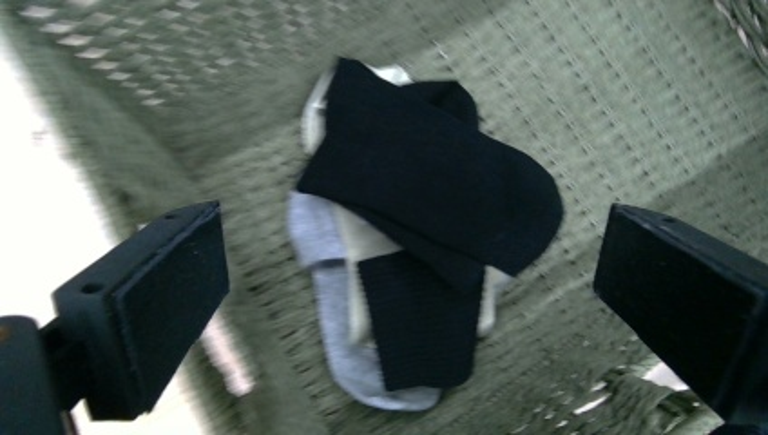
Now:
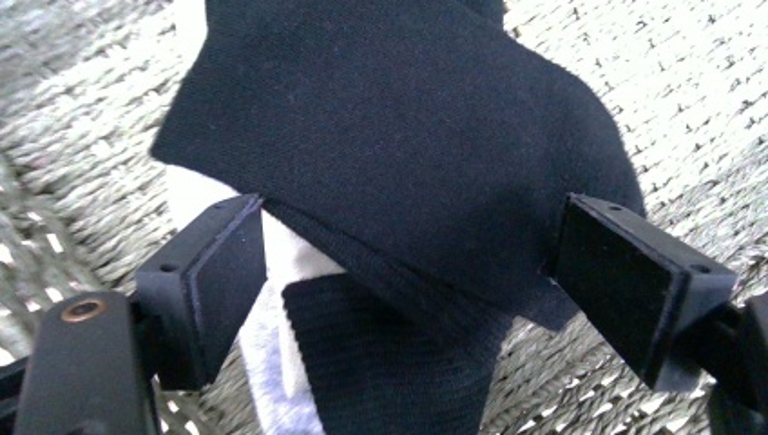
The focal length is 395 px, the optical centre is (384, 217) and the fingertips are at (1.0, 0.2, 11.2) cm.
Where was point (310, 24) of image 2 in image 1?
[374, 129]
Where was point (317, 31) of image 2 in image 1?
[378, 133]
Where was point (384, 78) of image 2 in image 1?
[413, 151]
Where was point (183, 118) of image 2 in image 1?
[314, 170]
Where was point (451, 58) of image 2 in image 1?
[448, 142]
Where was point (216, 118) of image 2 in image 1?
[330, 170]
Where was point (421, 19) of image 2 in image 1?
[434, 127]
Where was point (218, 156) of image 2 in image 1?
[330, 188]
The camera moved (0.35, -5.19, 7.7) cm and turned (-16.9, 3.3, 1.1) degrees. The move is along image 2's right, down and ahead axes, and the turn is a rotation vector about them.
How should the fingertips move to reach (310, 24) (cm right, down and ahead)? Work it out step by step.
Same point in image 1: (374, 129)
Lens distortion: small
With the camera's turn undone = (374, 129) rotated by (16.9, -3.3, -1.1) degrees = (345, -6)
Shift in x = 345 - 310 = 35 px
Pixels from centre = 345 - 384 = -39 px
Depth = (focal length * move right - pixels from centre * move ahead) / shift = (395 * 0.35 - (-39) * 7.7) / 35 = (138.25 - (-300.3)) / 35 = 438.55 / 35 = 12.5 cm
Right of the camera = (x - centre x) * depth / focal length = (310 - 384) * 12.5 / 395 = -2.3 cm
Down from the camera = (y - centre y) * depth / focal length = (24 - 217) * 12.5 / 395 = -6.1 cm
From the fingertips = (right, down, depth) - fingertips = (-2.3, -6.1, 12.5) - (1.0, 0.2, 11.2) = (-3.3, -6.3, 1.3) cm
Between the fingers? no
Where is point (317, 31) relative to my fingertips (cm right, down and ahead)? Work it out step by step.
Same point in image 1: (378, 133)
Lens distortion: small
With the camera's turn undone = (378, 133) rotated by (16.9, -3.3, -1.1) degrees = (350, -1)
Shift in x = 350 - 317 = 33 px
Pixels from centre = 350 - 384 = -34 px
Depth = (focal length * move right - pixels from centre * move ahead) / shift = (395 * 0.35 - (-34) * 7.7) / 33 = (138.25 - (-261.8)) / 33 = 400.05 / 33 = 12.1 cm
Right of the camera = (x - centre x) * depth / focal length = (317 - 384) * 12.1 / 395 = -2.1 cm
Down from the camera = (y - centre y) * depth / focal length = (31 - 217) * 12.1 / 395 = -5.7 cm
From the fingertips = (right, down, depth) - fingertips = (-2.1, -5.7, 12.1) - (1.0, 0.2, 11.2) = (-3.1, -5.9, 0.9) cm
Between the fingers? no
